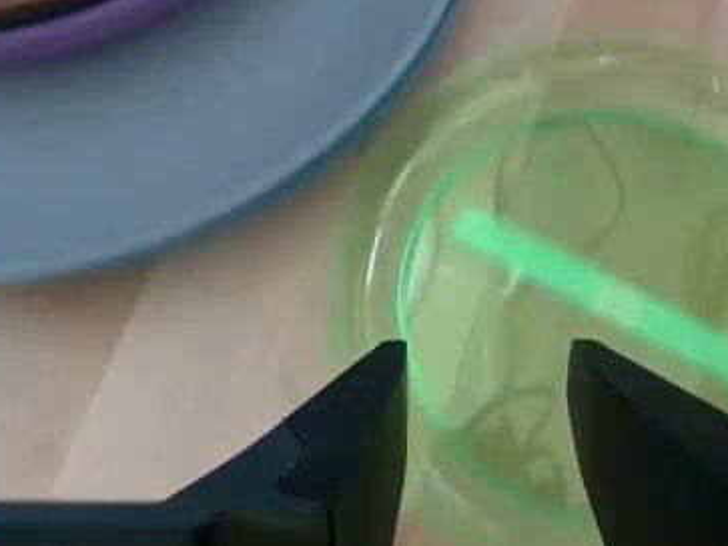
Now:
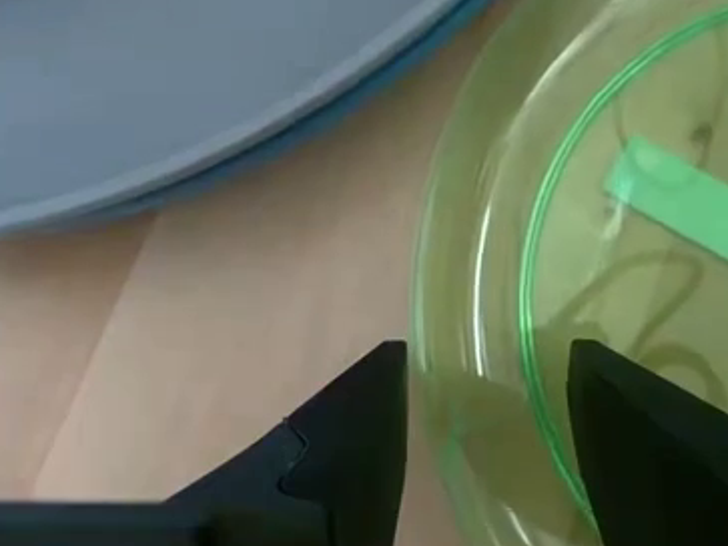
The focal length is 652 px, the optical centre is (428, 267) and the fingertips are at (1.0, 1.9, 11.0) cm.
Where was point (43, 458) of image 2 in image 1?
[62, 460]
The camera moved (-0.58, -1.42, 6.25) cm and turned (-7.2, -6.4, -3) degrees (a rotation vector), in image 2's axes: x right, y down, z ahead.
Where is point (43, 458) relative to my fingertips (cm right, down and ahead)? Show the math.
Match in image 1: (62, 460)
Lens distortion: small
Corrected for the turn = (62, 460) rotated by (7.2, 6.4, 3) degrees = (154, 350)
Disparity in x = 154 - 43 = 111 px
Pixels from centre = 154 - 428 = -274 px
Depth = (focal length * move right - pixels from centre * move ahead) / disparity = (652 * (-0.58) - (-274) * 6.25) / 111 = (-378.16 - (-1712.5)) / 111 = 1334.34 / 111 = 12.0 cm
Right of the camera = (x - centre x) * depth / focal length = (43 - 428) * 12.0 / 652 = -7.1 cm
Down from the camera = (y - centre y) * depth / focal length = (458 - 267) * 12.0 / 652 = 3.5 cm
From the fingertips = (right, down, depth) - fingertips = (-7.1, 3.5, 12.0) - (1.0, 1.9, 11.0) = (-8.1, 1.6, 1.0) cm
Between the fingers? no
